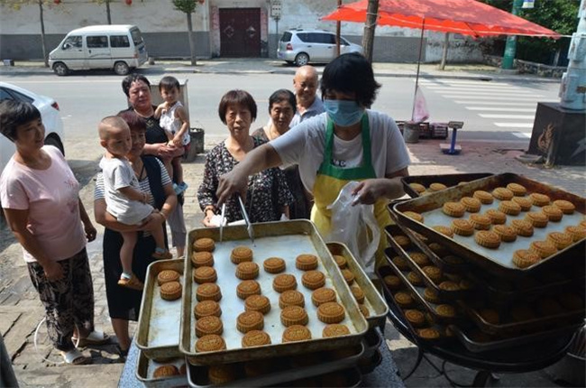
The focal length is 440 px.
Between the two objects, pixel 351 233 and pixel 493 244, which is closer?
pixel 493 244

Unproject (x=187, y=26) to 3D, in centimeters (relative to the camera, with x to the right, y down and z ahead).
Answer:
(-569, -899, 2342)

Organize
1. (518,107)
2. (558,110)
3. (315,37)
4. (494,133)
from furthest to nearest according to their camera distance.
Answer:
(315,37) → (518,107) → (494,133) → (558,110)

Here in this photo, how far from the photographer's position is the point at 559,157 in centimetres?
809

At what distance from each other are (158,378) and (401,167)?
159 centimetres

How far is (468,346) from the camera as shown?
171 cm

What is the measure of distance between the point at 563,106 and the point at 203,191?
741 cm

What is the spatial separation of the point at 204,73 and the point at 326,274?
18437mm

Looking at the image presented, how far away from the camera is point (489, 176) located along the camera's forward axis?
2.20 metres

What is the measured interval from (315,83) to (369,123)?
1.88 metres

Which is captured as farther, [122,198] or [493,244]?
[122,198]

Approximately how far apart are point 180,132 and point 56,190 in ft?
7.90

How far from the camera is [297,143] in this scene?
2350 millimetres

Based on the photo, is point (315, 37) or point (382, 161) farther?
point (315, 37)

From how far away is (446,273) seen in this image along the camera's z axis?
1733mm

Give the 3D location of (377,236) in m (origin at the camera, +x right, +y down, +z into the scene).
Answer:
(0.45, 0.23, 2.33)

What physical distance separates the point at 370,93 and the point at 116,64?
18539mm

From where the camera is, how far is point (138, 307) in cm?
321

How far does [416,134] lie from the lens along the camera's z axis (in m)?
9.59

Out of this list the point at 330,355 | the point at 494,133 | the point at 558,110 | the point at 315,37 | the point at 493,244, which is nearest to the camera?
the point at 330,355

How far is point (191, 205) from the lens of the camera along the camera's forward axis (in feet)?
20.5

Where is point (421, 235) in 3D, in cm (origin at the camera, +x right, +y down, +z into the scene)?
(55, 18, 185)

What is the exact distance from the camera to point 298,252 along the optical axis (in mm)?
1887
